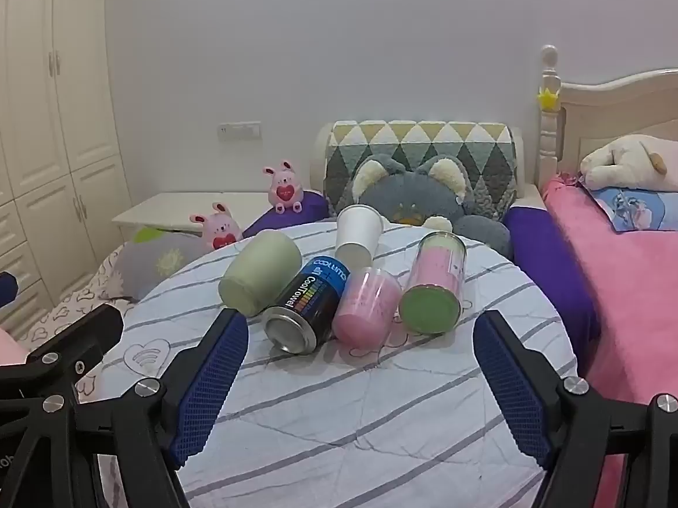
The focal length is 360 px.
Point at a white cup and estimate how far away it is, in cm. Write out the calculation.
Location: (360, 226)
Edges: (336, 236), (378, 239)
Apparent size = sqrt((378 - 336)**2 + (239 - 236)**2) = 42 px
True size ~ 6.0 cm
Depth = focal length * true size / apparent size = 360 * 6.0 / 42 = 51.4 cm
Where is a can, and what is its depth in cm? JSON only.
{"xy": [299, 321], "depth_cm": 33.4}
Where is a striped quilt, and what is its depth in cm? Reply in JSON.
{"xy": [341, 462], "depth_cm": 23.3}
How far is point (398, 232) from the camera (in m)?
0.605
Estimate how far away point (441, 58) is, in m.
1.173
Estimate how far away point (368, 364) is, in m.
0.336
